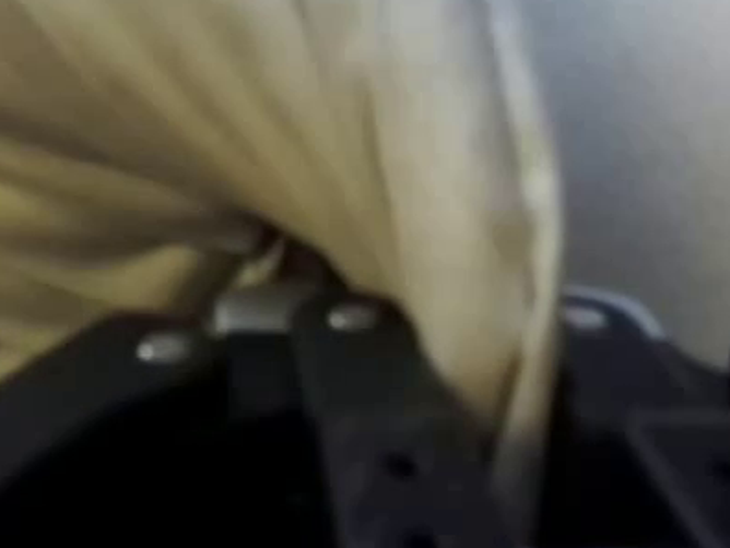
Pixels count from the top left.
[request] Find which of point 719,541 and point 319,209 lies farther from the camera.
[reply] The farther one is point 319,209.
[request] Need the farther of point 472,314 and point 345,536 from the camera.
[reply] That would be point 472,314.
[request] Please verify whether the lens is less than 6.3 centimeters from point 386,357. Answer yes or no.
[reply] no
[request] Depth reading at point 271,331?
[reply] Around 13.2 centimeters.
